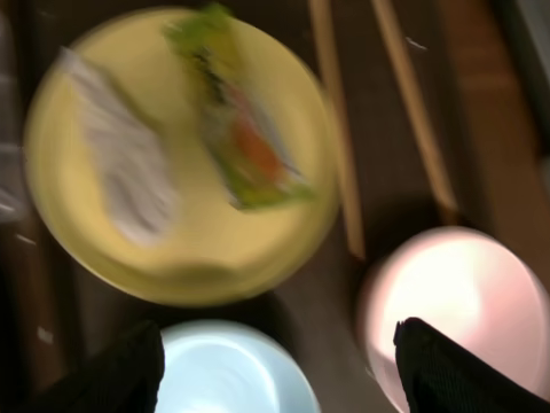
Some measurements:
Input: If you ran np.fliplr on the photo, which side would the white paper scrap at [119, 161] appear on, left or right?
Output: right
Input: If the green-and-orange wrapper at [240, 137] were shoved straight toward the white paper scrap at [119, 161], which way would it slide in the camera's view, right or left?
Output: left
